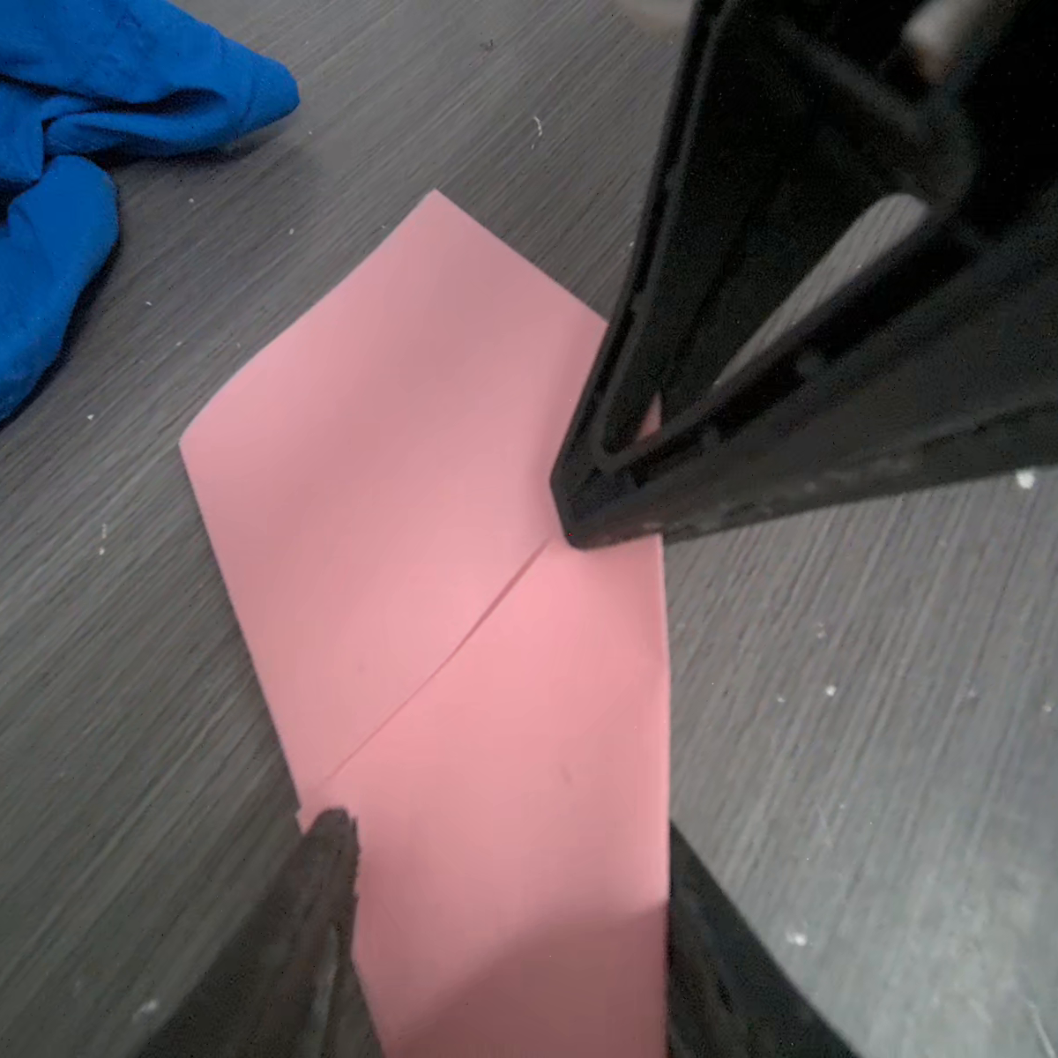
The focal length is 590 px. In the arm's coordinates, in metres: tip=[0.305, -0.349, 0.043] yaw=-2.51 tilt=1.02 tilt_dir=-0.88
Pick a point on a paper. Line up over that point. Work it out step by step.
Paper: pixel (461, 659)
Going straight down, the gripper lands at: (490, 859)
Error right in the image: about -0.002 m
Error up in the image: about 0.029 m
Image right, in the arm's axes = (cos(yaw), sin(yaw)) = (cos(-2.51), sin(-2.51)) = (-0.807, -0.590)
Image up, in the arm's axes = (-sin(yaw), cos(yaw)) = (0.590, -0.807)
Move = error right * image right + error up * image up = -0.002 * (-0.807, -0.590) + 0.029 * (0.590, -0.807) = (0.019, -0.022) m
New position = tip + move = (0.305, -0.349) + (0.019, -0.022) = (0.324, -0.371) m
Length of the move = sqrt(0.019^2 + (-0.022)^2) = 0.029 m
Lined up already (within 0.02 m)? 0.029 >= 0.02, so no
